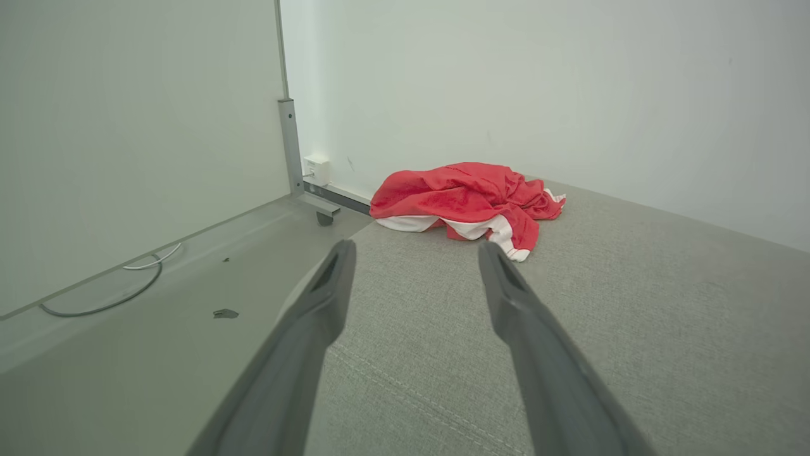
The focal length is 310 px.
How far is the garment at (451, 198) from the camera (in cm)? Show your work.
True span ≈ 20.1 cm
Edge pixels: (384, 181), (538, 221)
Apparent span = √((538 - 384)² + (221 - 181)²) = 159 px
Distance = focal length × true span / apparent span = 310 × 20.1 / 159 = 39.2 cm
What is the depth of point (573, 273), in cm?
30.7
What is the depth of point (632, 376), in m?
0.222
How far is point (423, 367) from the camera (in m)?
0.240
